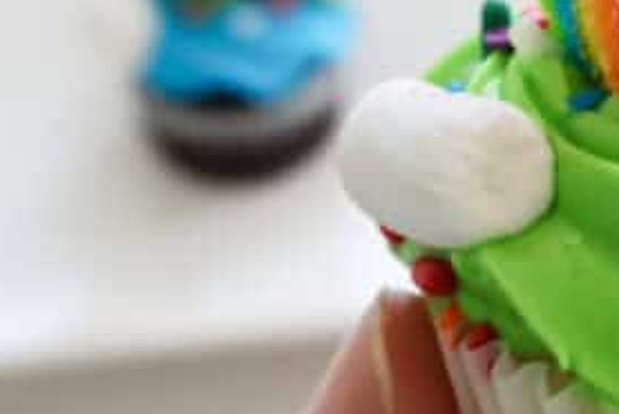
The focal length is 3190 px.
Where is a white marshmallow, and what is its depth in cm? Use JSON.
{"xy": [445, 164], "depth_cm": 23.3}
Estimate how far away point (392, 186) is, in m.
0.233
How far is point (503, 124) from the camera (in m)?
0.236
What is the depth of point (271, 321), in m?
0.366
